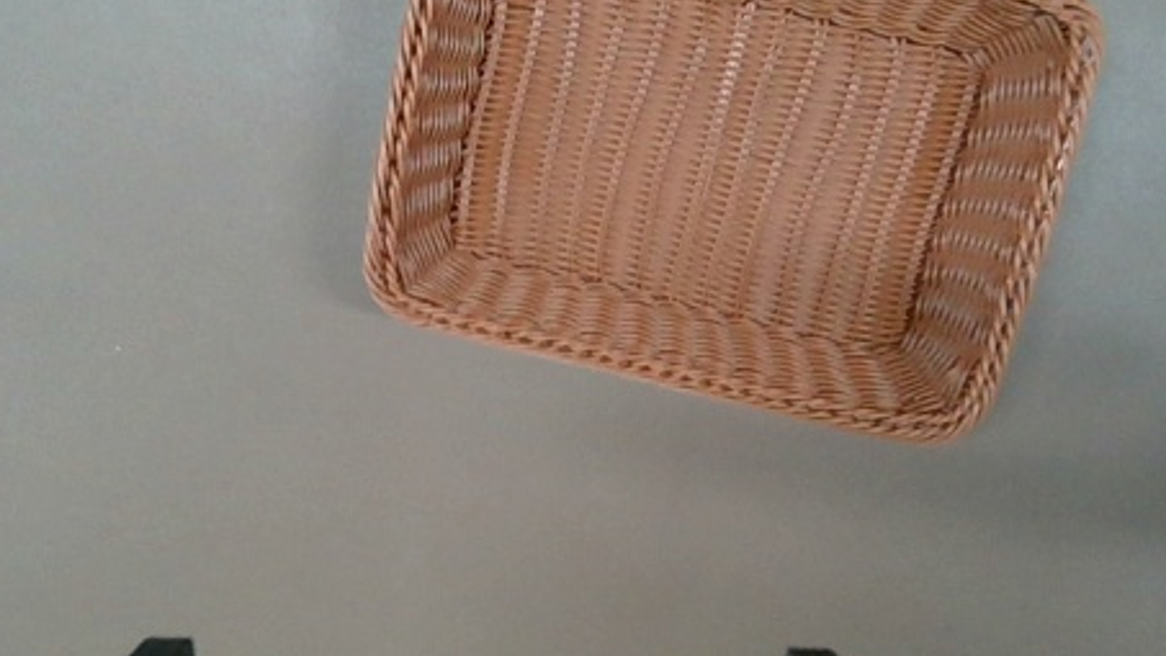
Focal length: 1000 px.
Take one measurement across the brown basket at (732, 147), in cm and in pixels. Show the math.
Real size: about 34.2 cm
Edge pixels: (400, 67), (1050, 226)
Size in the image = sqrt((1050 - 400)^2 + (226 - 67)^2) = 669 px
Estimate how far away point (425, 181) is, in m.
0.545
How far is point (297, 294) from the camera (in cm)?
59.7
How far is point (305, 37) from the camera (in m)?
0.566
